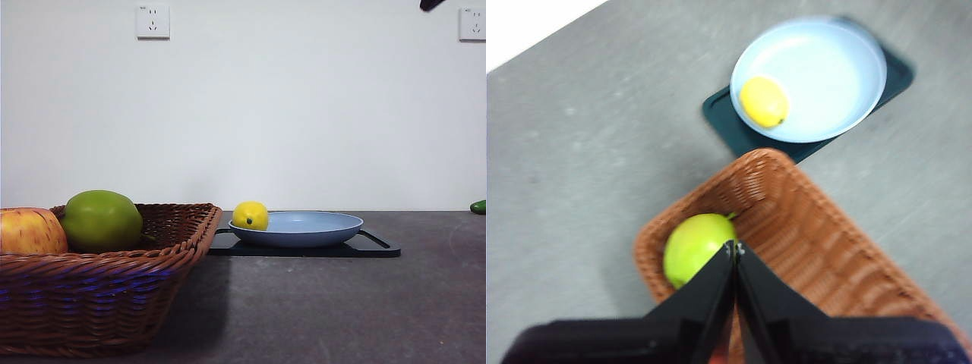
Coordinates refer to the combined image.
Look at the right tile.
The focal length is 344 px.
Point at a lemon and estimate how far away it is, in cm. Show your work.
Position in the image: (763, 102)
Edges: (746, 82), (781, 122)
Size in pixels = √((781 − 746)² + (122 − 82)²) = 53 px
Real size ≈ 7.1 cm
Depth = focal length × real size / size in pixels = 344 × 7.1 / 53 = 46.1 cm
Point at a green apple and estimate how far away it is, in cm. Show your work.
Position in the image: (693, 246)
Edges: (663, 270), (726, 215)
Size in pixels = √((726 − 663)² + (270 − 215)²) = 84 px
Real size ≈ 8.5 cm
Depth = focal length × real size / size in pixels = 344 × 8.5 / 84 = 34.8 cm
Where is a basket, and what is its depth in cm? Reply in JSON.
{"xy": [805, 228], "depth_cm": 39.5}
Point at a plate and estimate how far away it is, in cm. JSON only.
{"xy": [828, 75], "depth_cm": 50.9}
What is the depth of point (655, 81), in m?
0.562
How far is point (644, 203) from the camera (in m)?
0.461
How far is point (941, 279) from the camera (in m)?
0.367
